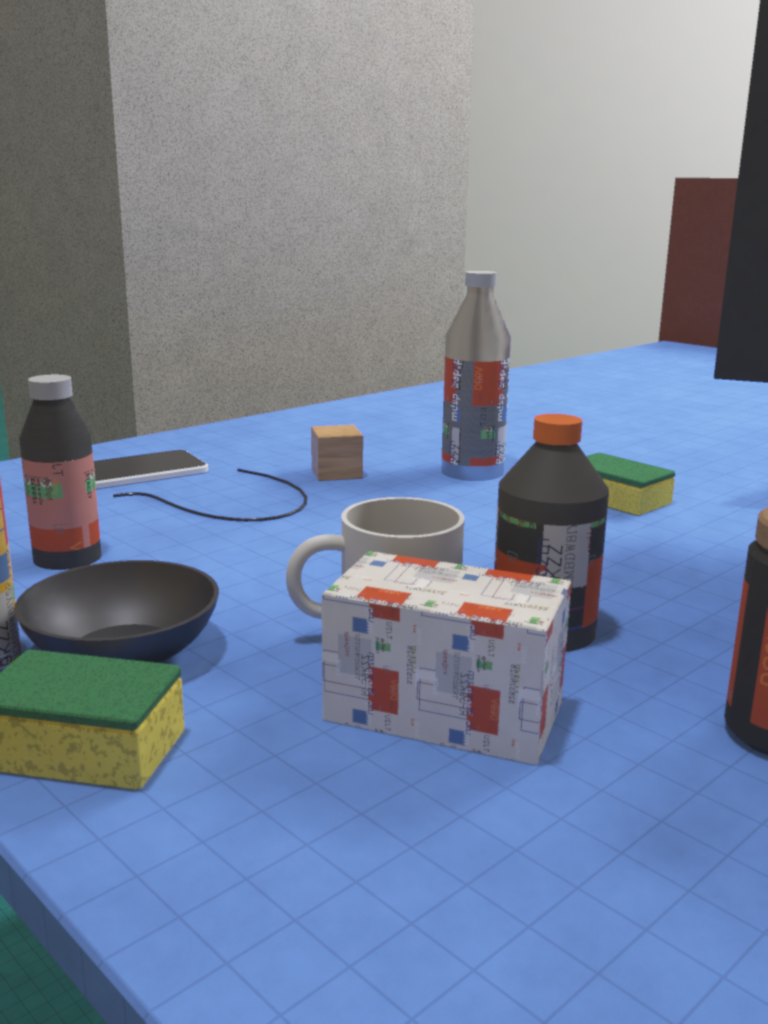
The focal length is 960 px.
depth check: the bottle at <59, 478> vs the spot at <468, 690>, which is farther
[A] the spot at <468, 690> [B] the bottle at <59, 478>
B
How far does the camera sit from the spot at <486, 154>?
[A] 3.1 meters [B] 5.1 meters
A
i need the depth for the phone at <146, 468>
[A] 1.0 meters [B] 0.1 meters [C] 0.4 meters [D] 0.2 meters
A
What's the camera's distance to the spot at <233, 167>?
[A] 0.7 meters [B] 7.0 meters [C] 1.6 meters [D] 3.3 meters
C
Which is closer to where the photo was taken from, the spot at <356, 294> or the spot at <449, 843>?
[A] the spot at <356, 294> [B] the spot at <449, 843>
B
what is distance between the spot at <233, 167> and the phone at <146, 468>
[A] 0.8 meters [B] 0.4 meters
A
